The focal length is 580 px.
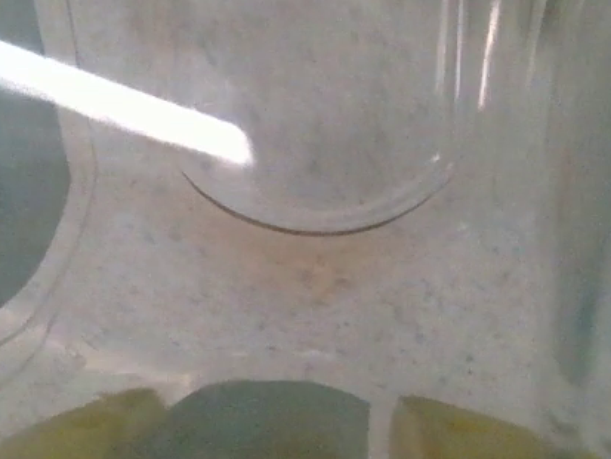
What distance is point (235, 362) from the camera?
0.204 m

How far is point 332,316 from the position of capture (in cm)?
20.0

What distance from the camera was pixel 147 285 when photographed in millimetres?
202

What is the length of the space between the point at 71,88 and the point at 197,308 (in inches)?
3.49

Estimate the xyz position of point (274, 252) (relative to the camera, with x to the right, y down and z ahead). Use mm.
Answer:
(-11, 8, 198)

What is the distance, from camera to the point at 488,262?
0.195m

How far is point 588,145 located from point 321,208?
87 millimetres

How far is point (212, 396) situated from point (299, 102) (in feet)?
0.350

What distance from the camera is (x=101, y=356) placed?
0.206 m

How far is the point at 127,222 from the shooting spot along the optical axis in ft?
0.656

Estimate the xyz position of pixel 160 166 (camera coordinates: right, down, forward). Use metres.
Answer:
(-0.050, -0.022, 0.197)

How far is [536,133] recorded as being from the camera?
0.189m

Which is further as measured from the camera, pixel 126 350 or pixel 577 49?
pixel 126 350

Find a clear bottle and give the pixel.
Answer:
(309, 74)

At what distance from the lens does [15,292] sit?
0.206 metres

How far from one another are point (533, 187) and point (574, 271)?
0.031 meters
